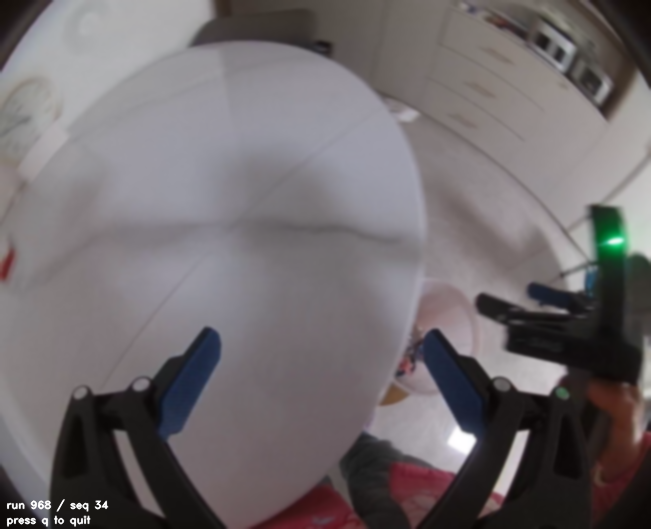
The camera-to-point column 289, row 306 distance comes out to 22.6 cm.
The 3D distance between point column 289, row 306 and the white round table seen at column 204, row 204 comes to 15.6 cm.
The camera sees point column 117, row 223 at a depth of 24.7 cm.
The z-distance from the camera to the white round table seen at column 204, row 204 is 26.2 cm.
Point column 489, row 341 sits 92.9 cm from the camera.
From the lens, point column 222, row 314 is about 21.8 cm away.
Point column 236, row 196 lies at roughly 26.8 cm from the camera.
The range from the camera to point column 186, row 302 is 21.9 cm.
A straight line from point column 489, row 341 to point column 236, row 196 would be 118.3 cm long.
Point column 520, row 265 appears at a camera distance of 110.0 cm.
